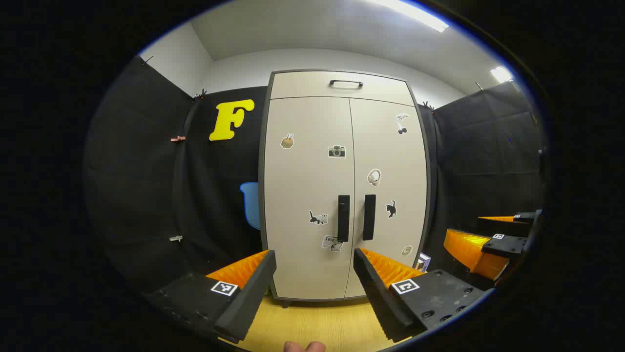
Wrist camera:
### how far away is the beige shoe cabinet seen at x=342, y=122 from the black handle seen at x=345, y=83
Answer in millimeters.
188mm

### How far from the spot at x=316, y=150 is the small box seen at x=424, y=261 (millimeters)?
693mm

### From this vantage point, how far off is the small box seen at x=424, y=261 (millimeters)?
456mm

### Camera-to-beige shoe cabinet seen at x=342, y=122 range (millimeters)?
437mm

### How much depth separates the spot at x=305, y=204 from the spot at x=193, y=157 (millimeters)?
337mm

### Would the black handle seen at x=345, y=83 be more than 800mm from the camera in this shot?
No

